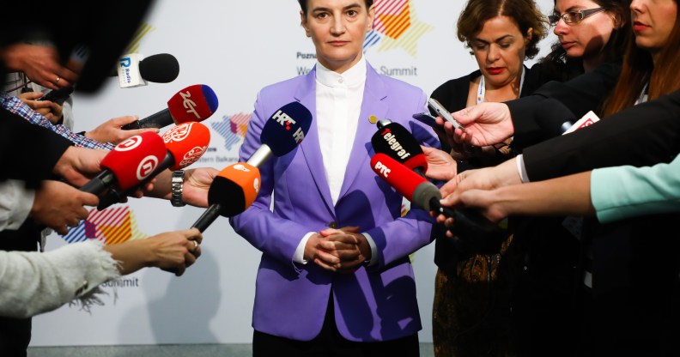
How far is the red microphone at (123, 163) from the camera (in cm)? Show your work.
Opposite edges: (93, 194), (159, 134)
True span across the line of sight ≈ 18.2 cm
Span in pixels = √((159 − 93)² + (194 − 134)²) = 89 px
Focal length ≈ 710 px
Distance = focal length × true span ÷ span in pixels = 710 × 18.2 ÷ 89 = 145.2 cm
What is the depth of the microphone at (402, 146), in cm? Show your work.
Opposite edges: (370, 139), (427, 165)
True span across the line of sight ≈ 15.8 cm
Span in pixels = √((427 − 370)² + (165 − 139)²) = 63 px
Distance = focal length × true span ÷ span in pixels = 710 × 15.8 ÷ 63 = 178.1 cm
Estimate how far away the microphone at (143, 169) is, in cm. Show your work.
Opposite edges: (93, 193), (210, 131)
True span across the line of sight ≈ 31.4 cm
Span in pixels = √((210 − 93)² + (193 − 131)²) = 132 px
Distance = focal length × true span ÷ span in pixels = 710 × 31.4 ÷ 132 = 168.9 cm
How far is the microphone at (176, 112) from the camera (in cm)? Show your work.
Opposite edges: (122, 126), (216, 110)
True span across the line of sight ≈ 27.4 cm
Span in pixels = √((216 − 122)² + (126 − 110)²) = 95 px
Distance = focal length × true span ÷ span in pixels = 710 × 27.4 ÷ 95 = 204.8 cm
